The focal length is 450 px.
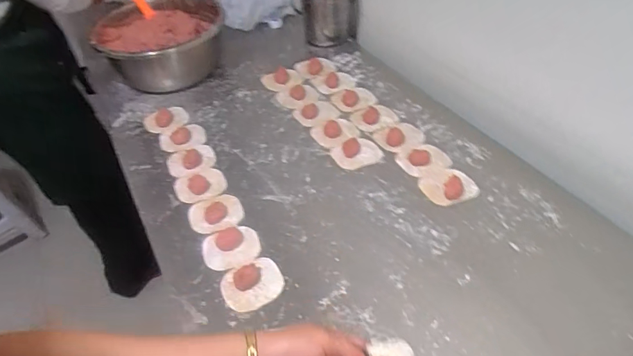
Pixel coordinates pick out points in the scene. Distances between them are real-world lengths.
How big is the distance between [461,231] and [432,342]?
0.601 ft

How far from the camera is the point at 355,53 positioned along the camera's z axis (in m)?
1.033

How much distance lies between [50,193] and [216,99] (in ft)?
1.902

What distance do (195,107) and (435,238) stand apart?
1.941ft

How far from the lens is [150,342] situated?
0.390 m

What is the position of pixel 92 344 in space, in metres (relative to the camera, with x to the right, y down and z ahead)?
(-0.189, 0.140, 0.377)

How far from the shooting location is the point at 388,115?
87.7cm

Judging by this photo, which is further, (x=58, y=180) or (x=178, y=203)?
(x=58, y=180)

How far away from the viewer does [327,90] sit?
94.9 centimetres

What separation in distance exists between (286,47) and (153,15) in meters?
0.322

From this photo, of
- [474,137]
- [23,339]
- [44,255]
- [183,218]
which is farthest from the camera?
[44,255]

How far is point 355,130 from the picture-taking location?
0.843 metres

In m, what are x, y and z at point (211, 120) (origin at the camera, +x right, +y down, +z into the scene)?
(-0.213, -0.116, 0.904)

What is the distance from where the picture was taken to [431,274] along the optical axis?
0.617 metres

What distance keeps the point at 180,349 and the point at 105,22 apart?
0.911 meters

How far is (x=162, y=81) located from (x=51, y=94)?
269mm

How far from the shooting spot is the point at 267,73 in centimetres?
101.7

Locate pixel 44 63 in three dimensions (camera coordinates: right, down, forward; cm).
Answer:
(-62.5, -26.2, 102.6)

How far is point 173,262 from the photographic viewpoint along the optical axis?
66.4 centimetres

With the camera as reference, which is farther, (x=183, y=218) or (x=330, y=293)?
(x=183, y=218)

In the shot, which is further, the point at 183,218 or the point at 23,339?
the point at 183,218

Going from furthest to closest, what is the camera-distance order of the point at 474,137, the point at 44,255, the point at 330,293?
the point at 44,255 > the point at 474,137 > the point at 330,293

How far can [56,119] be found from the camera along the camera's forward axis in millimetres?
1020
